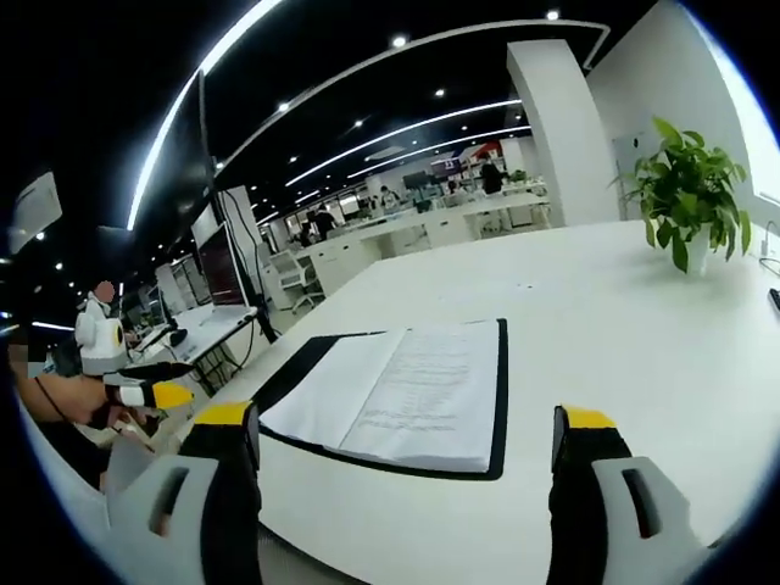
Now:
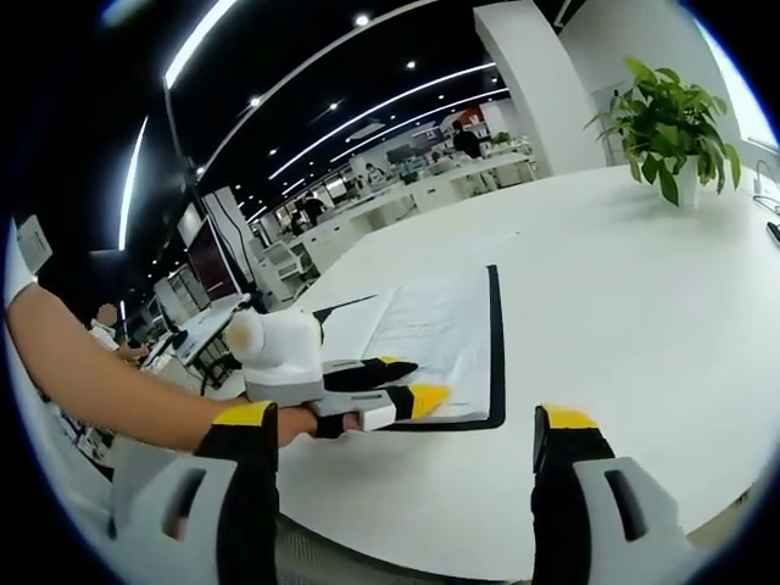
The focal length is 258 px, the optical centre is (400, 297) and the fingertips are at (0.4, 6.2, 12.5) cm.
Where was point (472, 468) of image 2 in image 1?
[467, 512]
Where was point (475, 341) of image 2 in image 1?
[481, 396]
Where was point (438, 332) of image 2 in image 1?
[445, 382]
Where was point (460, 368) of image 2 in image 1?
[464, 420]
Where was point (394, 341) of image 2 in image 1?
[401, 385]
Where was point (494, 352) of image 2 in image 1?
[497, 408]
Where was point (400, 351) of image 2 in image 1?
[407, 396]
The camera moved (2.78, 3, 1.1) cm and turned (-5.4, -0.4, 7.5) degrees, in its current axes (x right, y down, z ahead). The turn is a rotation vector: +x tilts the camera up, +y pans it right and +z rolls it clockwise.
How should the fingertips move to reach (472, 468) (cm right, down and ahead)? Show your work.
Match in image 1: (467, 512)
Lens distortion: too large to triangulate
Estimated depth: about 17.8 cm
Right of the camera: about 6.1 cm
Down from the camera: about 14.5 cm
Offset = (right, down, depth) - fingertips = (6.1, 14.5, 17.8) - (0.4, 6.2, 12.5) = (5.7, 8.3, 5.3) cm
Would closing now pinch that exact spot? no
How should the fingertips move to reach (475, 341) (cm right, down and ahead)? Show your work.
Match in image 1: (481, 396)
Lens distortion: too large to triangulate
Estimated depth: about 29.8 cm
Right of the camera: about 9.1 cm
Down from the camera: about 5.3 cm
Offset = (right, down, depth) - fingertips = (9.1, 5.3, 29.8) - (0.4, 6.2, 12.5) = (8.7, -0.9, 17.3) cm
Would closing now pinch that exact spot? no
